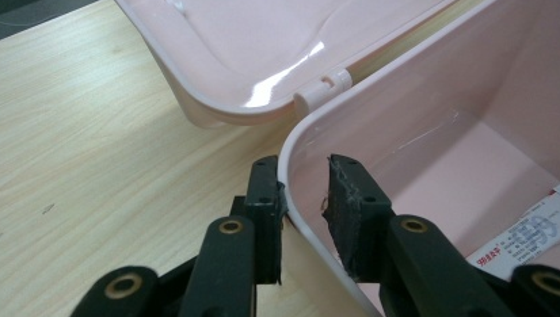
What is the depth value of the white printed label at (529, 233) (mm)? Answer in a sentence.
Answer: Looking through the camera, the white printed label at (529, 233) is about 190 millimeters away.
What is the depth value of the spot at (159, 241) (mm)? Answer in a sentence.
Answer: Looking through the camera, the spot at (159, 241) is about 199 millimeters away.
What is the depth value of the spot at (144, 73) (mm)? Answer in a sentence.
Answer: Looking through the camera, the spot at (144, 73) is about 267 millimeters away.
What is the depth value of the spot at (23, 152) (mm)? Answer in a sentence.
Answer: Looking through the camera, the spot at (23, 152) is about 228 millimeters away.
What is the depth value of the spot at (106, 217) (mm)? Answer in a sentence.
Answer: Looking through the camera, the spot at (106, 217) is about 206 millimeters away.
What is the depth value of the spot at (144, 224) (mm)? Answer in a sentence.
Answer: Looking through the camera, the spot at (144, 224) is about 205 millimeters away.
camera distance: the spot at (69, 136) less than the spot at (545, 69)?
Answer: no
